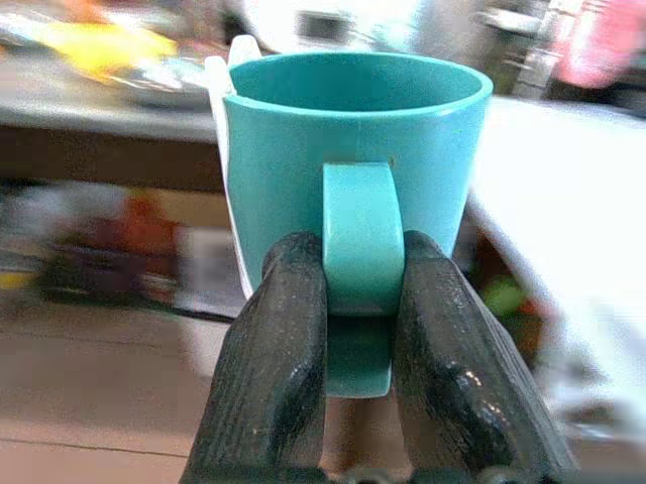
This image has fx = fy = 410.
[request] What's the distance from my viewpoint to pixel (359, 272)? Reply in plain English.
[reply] Depth: 7.3 centimetres.
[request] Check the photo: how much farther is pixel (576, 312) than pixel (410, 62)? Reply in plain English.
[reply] By about 12.1 centimetres.
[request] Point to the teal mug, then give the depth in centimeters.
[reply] (348, 152), 8.8 centimetres
